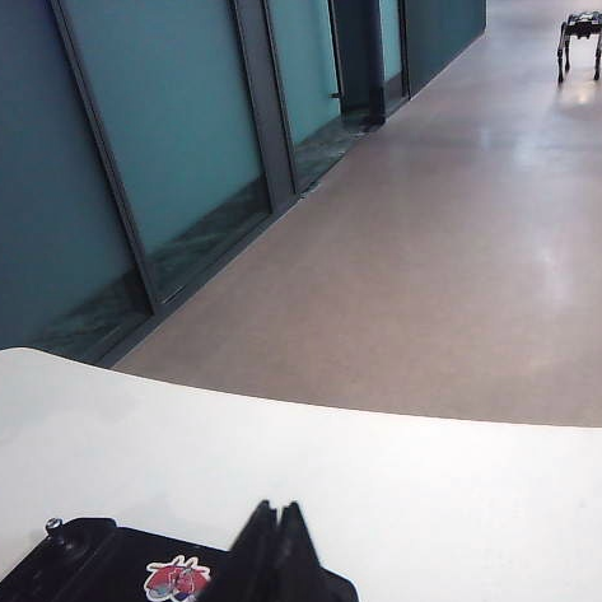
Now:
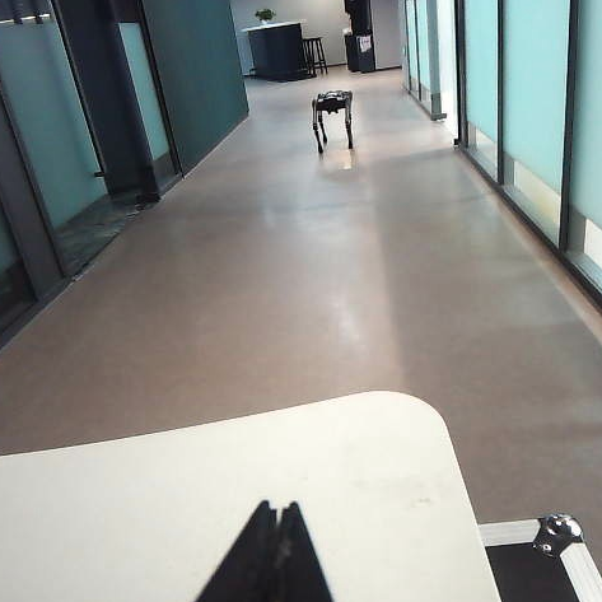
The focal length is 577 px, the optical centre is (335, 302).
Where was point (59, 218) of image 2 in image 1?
[297, 136]
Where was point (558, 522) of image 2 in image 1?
out of view
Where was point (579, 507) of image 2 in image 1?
out of view
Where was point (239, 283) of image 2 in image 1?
[454, 222]
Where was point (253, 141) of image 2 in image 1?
[487, 64]
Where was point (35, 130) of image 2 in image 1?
[288, 50]
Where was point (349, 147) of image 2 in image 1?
[595, 78]
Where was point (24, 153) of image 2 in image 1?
[278, 73]
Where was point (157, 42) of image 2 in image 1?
out of view
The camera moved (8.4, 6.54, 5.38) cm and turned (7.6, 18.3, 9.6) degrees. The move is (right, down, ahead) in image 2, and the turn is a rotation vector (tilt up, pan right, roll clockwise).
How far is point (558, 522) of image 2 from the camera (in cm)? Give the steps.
Same point in image 1: out of view, so can't triangulate
Estimated depth ≈ 58.9 cm
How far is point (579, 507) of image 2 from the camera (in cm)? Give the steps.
Same point in image 1: out of view, so can't triangulate
Estimated depth ≈ 125.7 cm
